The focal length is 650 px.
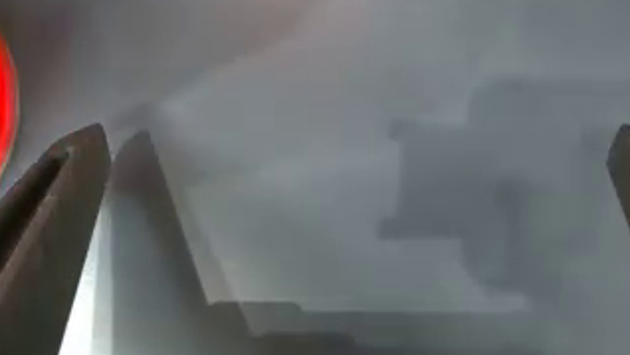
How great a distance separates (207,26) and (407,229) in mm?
64

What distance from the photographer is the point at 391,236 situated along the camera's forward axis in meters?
0.138

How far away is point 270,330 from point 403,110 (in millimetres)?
55

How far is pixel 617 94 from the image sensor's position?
147 mm

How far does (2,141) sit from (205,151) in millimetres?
43

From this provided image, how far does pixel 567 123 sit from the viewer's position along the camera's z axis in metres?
0.145

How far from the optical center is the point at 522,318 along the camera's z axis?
13.5cm

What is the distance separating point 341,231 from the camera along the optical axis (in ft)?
0.451

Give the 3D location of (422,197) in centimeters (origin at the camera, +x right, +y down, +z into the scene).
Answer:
(2.3, 0.4, 14.0)

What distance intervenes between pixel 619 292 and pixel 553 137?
0.115 ft

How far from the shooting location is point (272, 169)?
0.140 metres

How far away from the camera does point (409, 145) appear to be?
0.468 ft

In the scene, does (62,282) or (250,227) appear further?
(250,227)

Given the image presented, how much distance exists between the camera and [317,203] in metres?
0.139

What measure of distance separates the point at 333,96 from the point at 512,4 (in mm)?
48

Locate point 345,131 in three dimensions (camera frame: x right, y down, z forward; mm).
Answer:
(7, -10, 143)

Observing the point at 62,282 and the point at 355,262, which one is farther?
the point at 355,262

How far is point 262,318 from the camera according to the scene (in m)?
0.132

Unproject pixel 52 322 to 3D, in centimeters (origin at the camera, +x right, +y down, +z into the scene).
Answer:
(-4.0, 2.2, 9.9)

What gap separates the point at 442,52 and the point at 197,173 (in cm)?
6.1

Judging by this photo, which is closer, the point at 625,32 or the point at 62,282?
the point at 62,282
